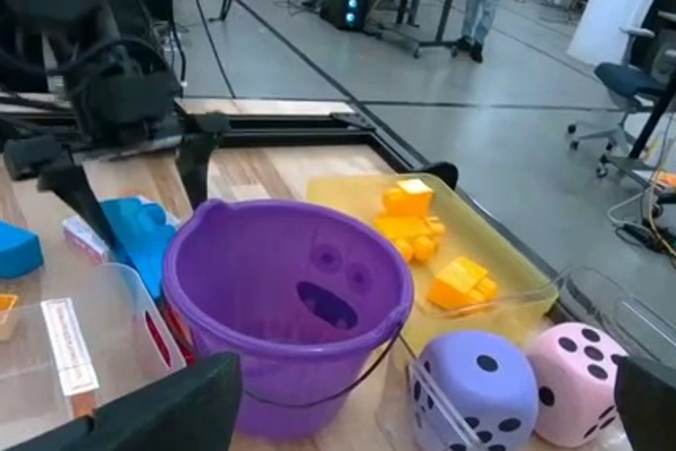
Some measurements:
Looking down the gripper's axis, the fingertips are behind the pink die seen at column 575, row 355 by 28.4 cm.
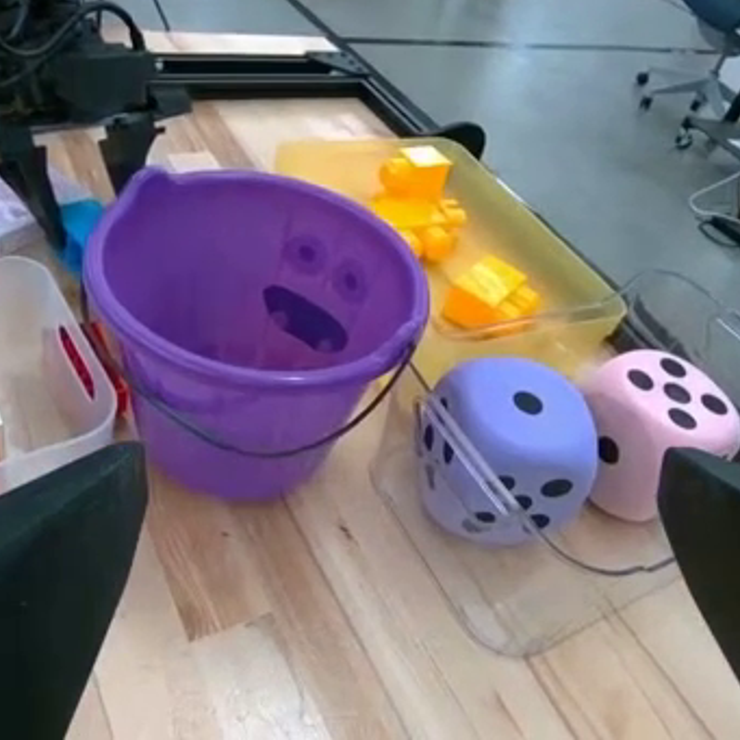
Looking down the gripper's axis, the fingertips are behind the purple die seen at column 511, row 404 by 25.3 cm.
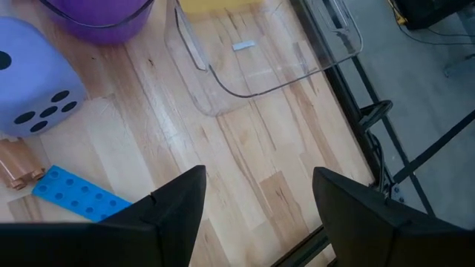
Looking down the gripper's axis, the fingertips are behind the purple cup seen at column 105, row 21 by 16.0 cm.
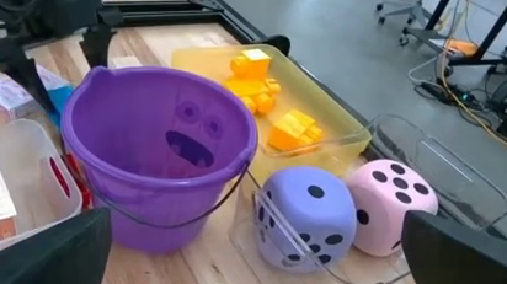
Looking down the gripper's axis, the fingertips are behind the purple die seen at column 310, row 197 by 24.7 cm.
